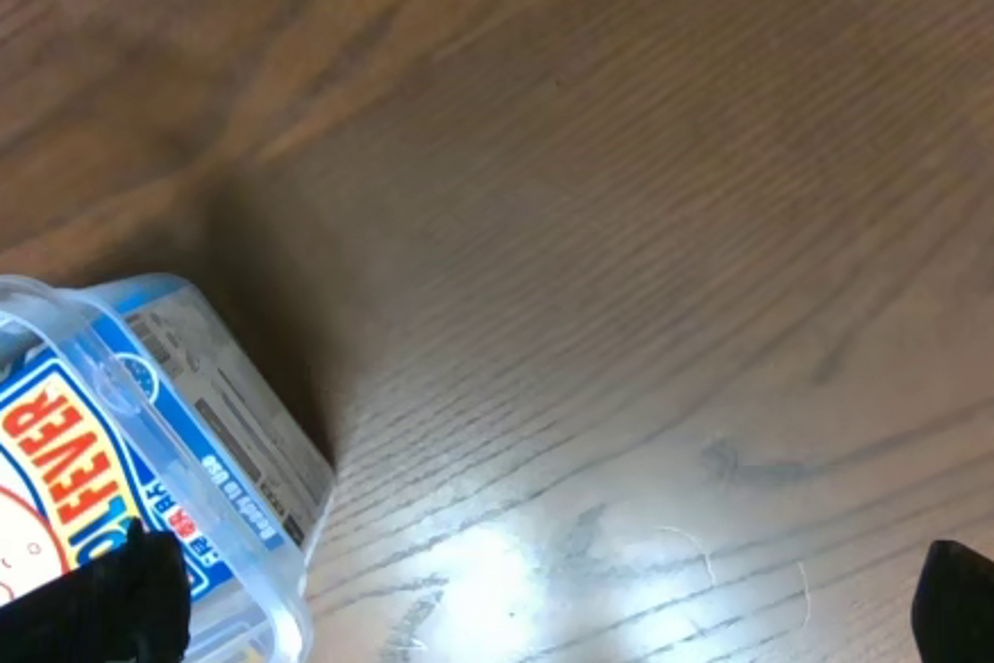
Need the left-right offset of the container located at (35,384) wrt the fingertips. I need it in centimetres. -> Just about 16.0 cm to the left.
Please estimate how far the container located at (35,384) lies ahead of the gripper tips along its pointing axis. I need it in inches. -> Looks like 4.9 in.
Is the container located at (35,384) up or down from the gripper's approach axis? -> Go down.
